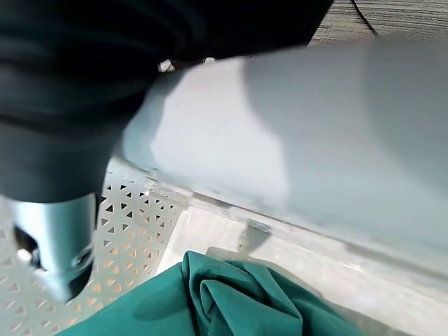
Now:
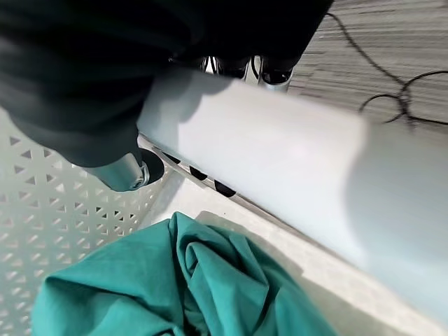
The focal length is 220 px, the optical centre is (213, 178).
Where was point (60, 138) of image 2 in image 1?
on the gripper
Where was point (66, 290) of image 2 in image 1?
out of view
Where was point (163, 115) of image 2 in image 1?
moved
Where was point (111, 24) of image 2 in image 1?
on the gripper
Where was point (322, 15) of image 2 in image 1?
on the gripper
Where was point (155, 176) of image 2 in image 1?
on the gripper
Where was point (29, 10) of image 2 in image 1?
on the gripper
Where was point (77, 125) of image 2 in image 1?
on the gripper
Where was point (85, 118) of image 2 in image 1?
on the gripper
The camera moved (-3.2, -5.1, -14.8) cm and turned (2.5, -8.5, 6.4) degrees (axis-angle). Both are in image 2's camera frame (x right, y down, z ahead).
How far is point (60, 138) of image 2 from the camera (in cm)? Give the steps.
Same point in image 1: it moves with the camera, so can't triangulate
Depth by eye ≈ 5.9 cm
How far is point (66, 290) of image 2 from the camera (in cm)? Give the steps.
Same point in image 1: out of view, so can't triangulate
Depth by eye ≈ 11.9 cm
